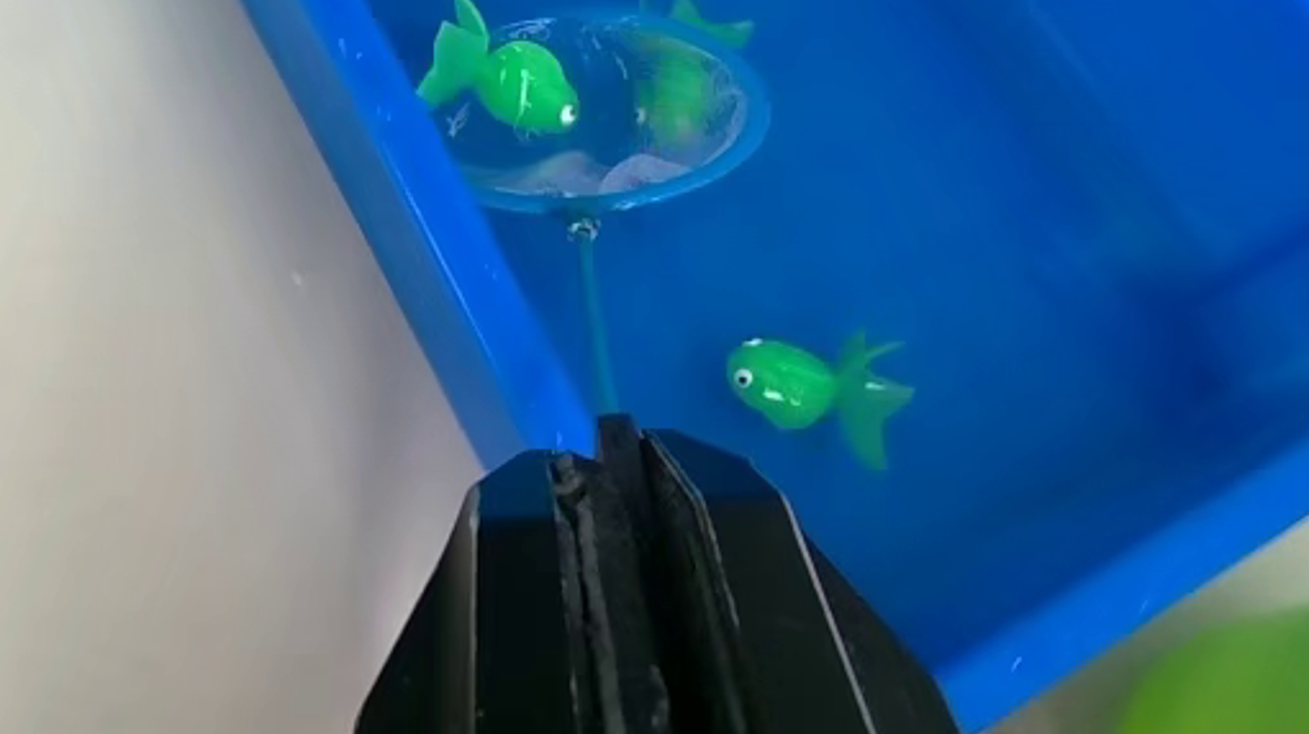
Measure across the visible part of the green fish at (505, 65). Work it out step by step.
Real size ≈ 3.1 cm
Opposite edges: (435, 42), (571, 87)
Size in pixels = √((571 − 435)² + (87 − 42)²) = 143 px
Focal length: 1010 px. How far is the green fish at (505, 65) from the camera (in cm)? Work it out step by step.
Distance = focal length × real size / size in pixels = 1010 × 3.1 / 143 = 21.9 cm
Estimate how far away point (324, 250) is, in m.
0.222
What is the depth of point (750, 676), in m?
0.061
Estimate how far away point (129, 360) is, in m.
0.210
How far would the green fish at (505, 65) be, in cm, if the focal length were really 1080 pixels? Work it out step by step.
Distance = focal length × real size / size in pixels = 1080 × 3.1 / 143 = 23.4 cm
